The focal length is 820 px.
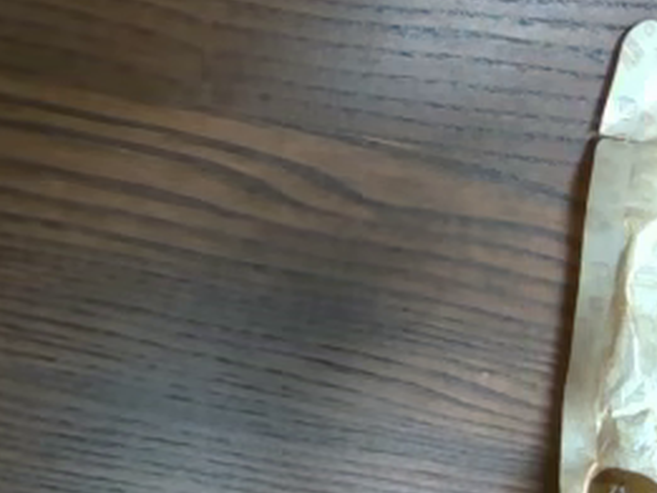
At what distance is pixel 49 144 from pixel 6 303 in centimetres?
4.1

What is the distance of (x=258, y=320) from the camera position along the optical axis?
203mm

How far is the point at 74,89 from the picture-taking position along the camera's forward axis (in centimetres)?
18.6

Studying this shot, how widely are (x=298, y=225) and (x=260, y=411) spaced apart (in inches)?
2.00

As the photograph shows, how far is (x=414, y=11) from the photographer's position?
181 mm

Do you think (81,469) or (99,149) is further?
(81,469)

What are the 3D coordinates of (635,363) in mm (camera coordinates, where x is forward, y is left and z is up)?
(187, -72, -27)

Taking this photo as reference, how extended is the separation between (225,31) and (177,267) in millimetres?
57

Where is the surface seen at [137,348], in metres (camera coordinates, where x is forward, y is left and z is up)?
(0.206, 0.047, -0.025)

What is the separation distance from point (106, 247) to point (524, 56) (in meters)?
0.108

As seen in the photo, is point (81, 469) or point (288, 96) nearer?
point (288, 96)

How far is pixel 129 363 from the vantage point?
0.678ft

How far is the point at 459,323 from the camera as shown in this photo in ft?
0.668

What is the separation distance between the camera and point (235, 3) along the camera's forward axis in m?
0.180

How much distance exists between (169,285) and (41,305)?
32mm

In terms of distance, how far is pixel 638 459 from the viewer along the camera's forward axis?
0.620ft

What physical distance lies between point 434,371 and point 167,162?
8.4cm

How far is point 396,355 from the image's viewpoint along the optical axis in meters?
0.207

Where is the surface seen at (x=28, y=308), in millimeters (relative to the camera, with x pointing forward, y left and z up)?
(202, 73, -15)

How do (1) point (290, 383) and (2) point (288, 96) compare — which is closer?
(2) point (288, 96)

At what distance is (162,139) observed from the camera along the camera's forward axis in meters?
0.189
